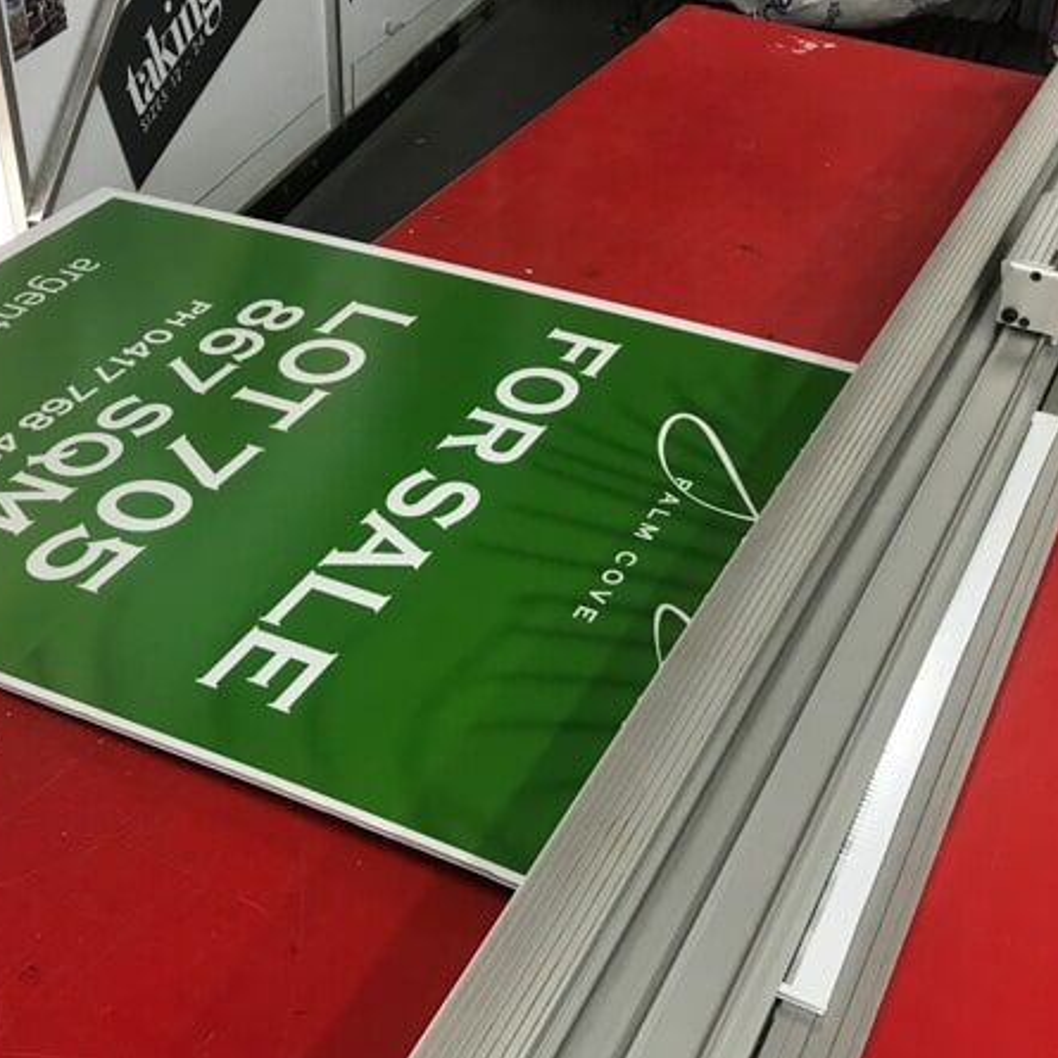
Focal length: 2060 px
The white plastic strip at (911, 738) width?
about 0.03 meters
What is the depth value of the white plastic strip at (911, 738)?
about 1.79 meters
